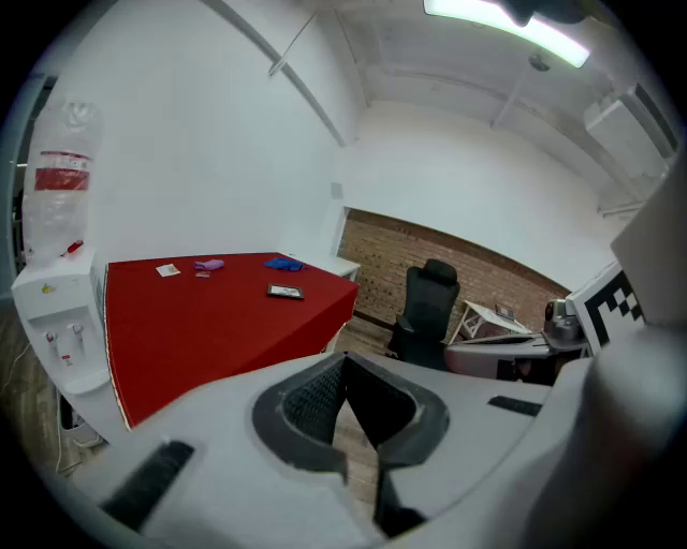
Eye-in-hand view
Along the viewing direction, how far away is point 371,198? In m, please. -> Roughly 1.866m from the viewpoint.
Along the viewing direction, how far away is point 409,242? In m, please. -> Roughly 1.938m from the viewpoint.
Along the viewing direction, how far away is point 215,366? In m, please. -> Roughly 0.258m from the viewpoint.
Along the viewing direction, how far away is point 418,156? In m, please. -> Roughly 1.592m from the viewpoint.
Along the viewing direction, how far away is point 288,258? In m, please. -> Roughly 1.307m from the viewpoint.
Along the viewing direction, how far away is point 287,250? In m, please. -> Roughly 1.524m from the viewpoint.
